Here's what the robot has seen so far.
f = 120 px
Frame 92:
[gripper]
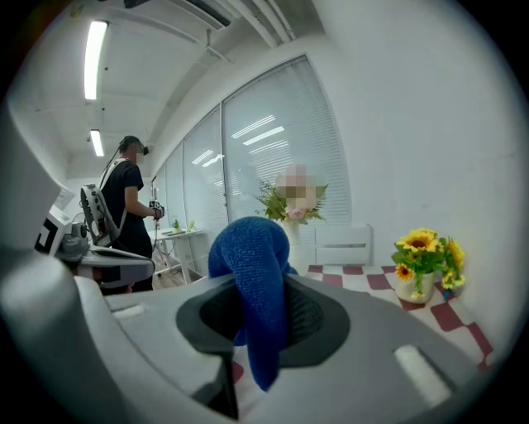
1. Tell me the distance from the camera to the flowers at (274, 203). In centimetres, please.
Around 38.2 centimeters.
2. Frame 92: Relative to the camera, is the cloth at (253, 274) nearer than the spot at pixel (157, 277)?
Yes.
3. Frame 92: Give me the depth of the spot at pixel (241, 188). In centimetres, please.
Around 116.2 centimeters.
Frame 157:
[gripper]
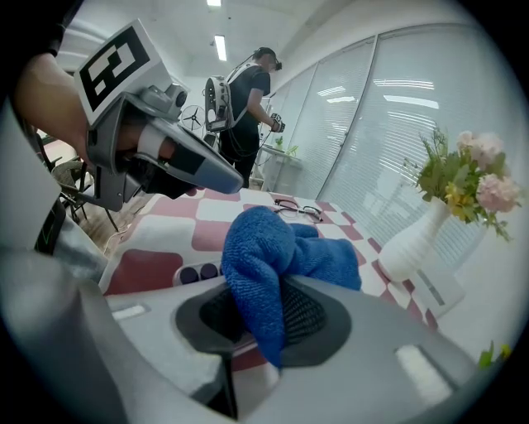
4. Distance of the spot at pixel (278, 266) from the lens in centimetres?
Around 8.8 centimeters.
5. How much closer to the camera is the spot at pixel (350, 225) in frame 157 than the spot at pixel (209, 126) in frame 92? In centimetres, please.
101.7 centimeters.
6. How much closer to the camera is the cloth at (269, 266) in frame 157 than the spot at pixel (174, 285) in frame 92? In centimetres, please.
138.1 centimeters.
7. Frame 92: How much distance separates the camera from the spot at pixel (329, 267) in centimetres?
Around 41.1 centimeters.
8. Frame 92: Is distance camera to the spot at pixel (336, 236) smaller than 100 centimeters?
Yes.
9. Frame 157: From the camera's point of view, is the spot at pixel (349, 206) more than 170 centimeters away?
No.
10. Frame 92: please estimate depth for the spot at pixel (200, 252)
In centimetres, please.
Around 168.0 centimeters.
